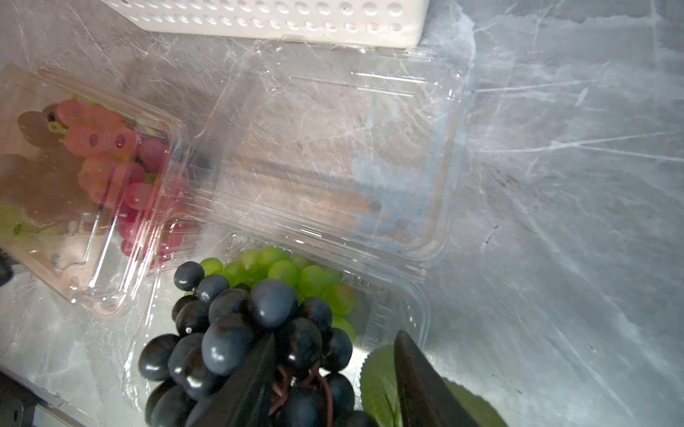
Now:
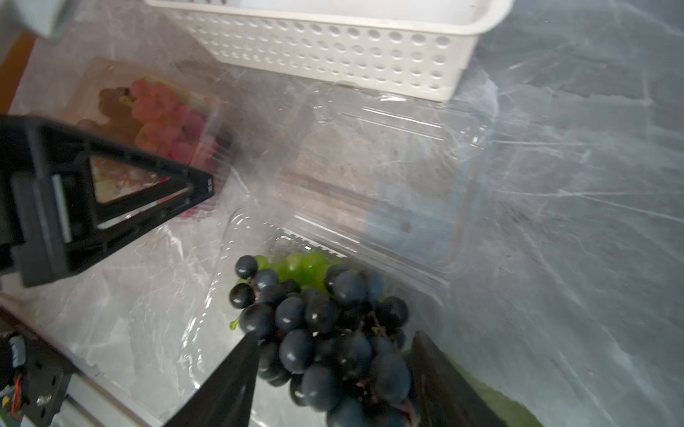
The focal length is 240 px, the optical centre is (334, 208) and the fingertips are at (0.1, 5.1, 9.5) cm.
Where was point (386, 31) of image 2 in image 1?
out of view
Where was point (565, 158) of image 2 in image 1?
[558, 102]
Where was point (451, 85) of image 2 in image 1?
[415, 23]
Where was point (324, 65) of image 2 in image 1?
[260, 16]
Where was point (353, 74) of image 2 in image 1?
[297, 24]
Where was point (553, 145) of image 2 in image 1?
[543, 87]
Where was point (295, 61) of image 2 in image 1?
[227, 16]
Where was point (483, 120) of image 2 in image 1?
[458, 66]
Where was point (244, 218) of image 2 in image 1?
[194, 216]
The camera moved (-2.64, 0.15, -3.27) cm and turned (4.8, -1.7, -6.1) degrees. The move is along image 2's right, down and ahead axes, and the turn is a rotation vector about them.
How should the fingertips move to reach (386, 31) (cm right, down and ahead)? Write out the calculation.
In image 1: out of view, so can't triangulate
Depth by eye ≈ 15.6 cm
Right of the camera ≈ 3.4 cm
Down from the camera ≈ -10.8 cm
From the fingertips = (right, down, depth) − fingertips = (3.4, -10.8, 15.6) − (0.1, 5.1, 9.5) = (3.3, -15.9, 6.1) cm
Between the fingers? no
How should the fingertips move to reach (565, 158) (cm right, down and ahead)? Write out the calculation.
In image 1: (558, 102)
Lens distortion: small, but non-square pixels can throw off triangulation
Depth by eye ≈ 18.4 cm
Right of the camera ≈ 17.8 cm
Down from the camera ≈ -3.6 cm
From the fingertips = (right, down, depth) − fingertips = (17.8, -3.6, 18.4) − (0.1, 5.1, 9.5) = (17.7, -8.7, 8.9) cm
Between the fingers? no
